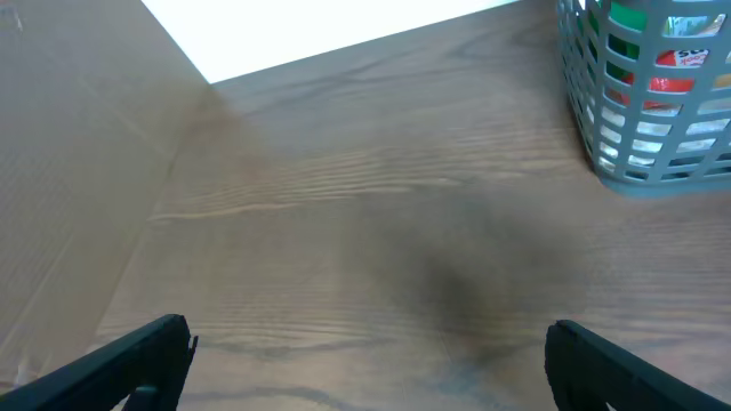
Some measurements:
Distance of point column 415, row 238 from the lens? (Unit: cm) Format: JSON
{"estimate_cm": 43.0}
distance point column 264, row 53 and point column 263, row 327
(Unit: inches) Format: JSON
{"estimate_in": 21.4}
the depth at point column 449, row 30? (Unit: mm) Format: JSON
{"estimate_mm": 620}
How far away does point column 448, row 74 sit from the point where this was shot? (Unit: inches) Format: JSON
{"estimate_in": 22.1}
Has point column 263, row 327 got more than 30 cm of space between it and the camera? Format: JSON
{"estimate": true}
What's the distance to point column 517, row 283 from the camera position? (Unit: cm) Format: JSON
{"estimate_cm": 36.4}
